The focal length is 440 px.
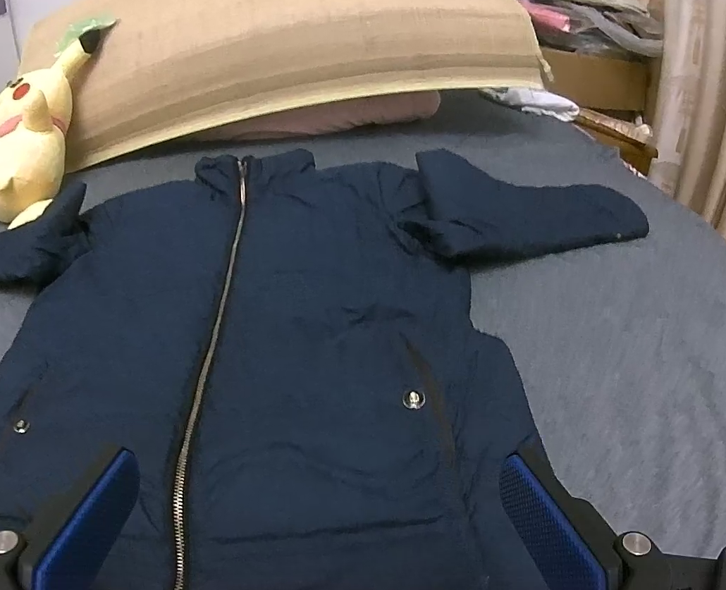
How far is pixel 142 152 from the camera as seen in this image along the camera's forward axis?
783 mm

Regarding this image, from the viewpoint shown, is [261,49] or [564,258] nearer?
[564,258]

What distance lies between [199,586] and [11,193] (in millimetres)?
669

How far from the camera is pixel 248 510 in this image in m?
0.213

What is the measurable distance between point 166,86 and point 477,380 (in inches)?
28.52

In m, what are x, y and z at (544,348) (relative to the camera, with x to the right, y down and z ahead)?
(0.167, 0.046, 0.369)

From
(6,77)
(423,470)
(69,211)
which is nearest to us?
(423,470)

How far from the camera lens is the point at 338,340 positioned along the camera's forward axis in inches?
13.03

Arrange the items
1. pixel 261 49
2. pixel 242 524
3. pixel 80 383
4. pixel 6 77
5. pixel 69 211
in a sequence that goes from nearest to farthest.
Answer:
pixel 242 524 < pixel 80 383 < pixel 69 211 < pixel 261 49 < pixel 6 77

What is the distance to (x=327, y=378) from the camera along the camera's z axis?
0.298 m

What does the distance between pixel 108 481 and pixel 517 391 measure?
0.266 m

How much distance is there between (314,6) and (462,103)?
0.542m

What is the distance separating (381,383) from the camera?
293 millimetres

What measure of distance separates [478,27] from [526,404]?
705 mm

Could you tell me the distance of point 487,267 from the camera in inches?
18.25

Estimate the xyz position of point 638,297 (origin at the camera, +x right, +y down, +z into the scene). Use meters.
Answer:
(0.324, -0.002, 0.433)

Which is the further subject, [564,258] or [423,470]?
[564,258]

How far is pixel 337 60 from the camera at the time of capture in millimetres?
686

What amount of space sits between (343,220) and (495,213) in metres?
0.173

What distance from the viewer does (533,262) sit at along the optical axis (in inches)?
18.72

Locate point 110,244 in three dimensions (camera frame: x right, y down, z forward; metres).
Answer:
(-0.302, -0.065, 0.456)

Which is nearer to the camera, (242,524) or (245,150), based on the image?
(242,524)

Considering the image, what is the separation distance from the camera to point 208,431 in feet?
0.836
